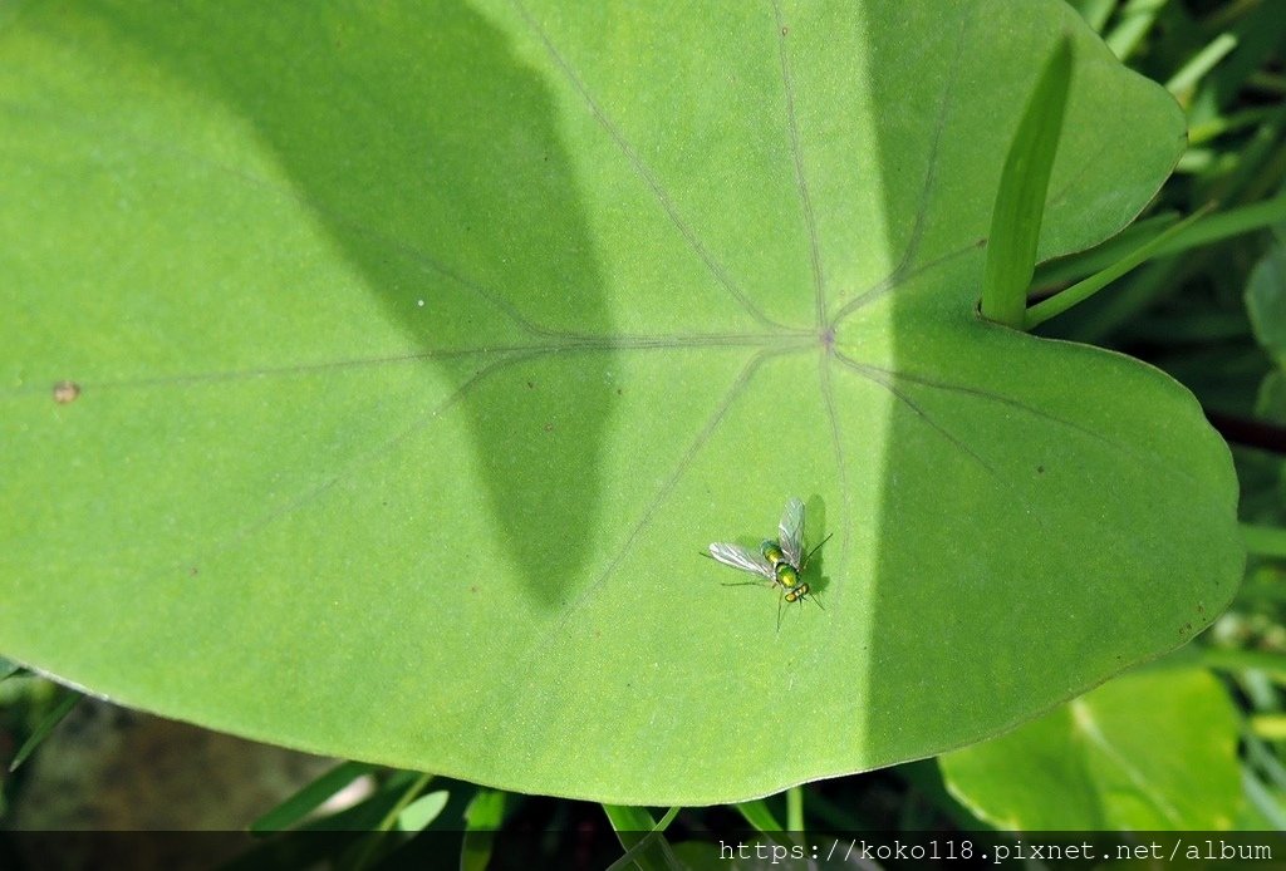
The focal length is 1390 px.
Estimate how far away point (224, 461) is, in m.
0.10
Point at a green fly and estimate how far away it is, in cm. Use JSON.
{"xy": [775, 559], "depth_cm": 11.4}
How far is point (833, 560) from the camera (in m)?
0.12
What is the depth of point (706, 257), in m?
0.12
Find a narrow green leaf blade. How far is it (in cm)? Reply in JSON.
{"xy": [1024, 195], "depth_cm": 10.5}
